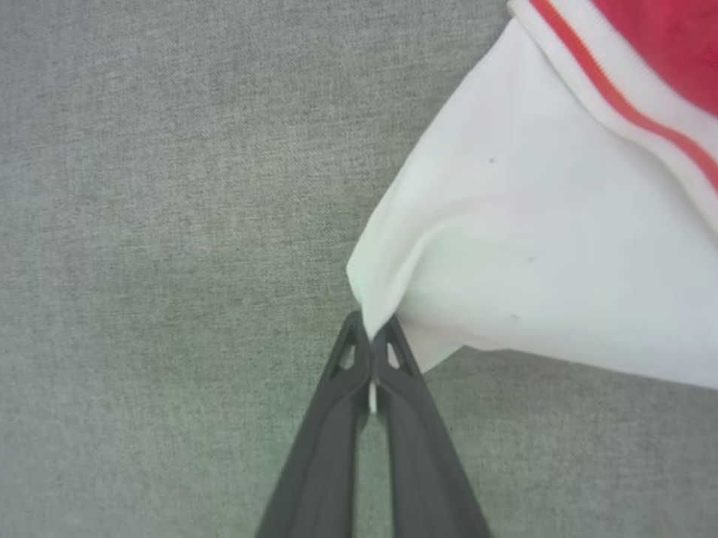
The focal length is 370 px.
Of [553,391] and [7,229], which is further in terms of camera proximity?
[7,229]

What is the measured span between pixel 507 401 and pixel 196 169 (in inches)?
5.81

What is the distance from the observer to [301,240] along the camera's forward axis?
0.465 ft

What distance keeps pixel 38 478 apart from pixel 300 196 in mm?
182

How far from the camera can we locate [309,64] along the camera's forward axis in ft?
0.473

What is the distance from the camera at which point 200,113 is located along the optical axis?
154mm

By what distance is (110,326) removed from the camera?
0.163 metres

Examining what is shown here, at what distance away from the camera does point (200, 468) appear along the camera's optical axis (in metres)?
0.153

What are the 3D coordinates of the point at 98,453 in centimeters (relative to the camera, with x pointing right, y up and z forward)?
(-11.3, -8.0, 16.5)

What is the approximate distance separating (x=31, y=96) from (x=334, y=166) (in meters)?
0.165

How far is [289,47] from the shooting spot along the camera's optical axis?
14.7 cm

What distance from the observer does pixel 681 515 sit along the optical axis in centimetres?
11.3

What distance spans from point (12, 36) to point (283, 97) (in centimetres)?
16.8

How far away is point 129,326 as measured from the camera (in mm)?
160

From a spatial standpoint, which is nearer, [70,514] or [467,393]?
[467,393]

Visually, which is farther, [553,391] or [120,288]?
[120,288]

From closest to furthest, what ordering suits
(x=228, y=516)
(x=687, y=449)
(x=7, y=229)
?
(x=687, y=449) → (x=228, y=516) → (x=7, y=229)

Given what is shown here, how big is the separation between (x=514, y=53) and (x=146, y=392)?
7.57 inches

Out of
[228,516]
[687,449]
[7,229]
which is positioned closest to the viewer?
[687,449]

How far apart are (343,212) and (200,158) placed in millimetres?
65

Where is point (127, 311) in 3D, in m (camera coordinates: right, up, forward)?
(-0.097, -0.018, 0.160)

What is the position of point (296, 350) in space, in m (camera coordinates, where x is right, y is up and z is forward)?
(-0.023, -0.031, 0.142)

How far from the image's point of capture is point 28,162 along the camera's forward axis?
0.179 metres
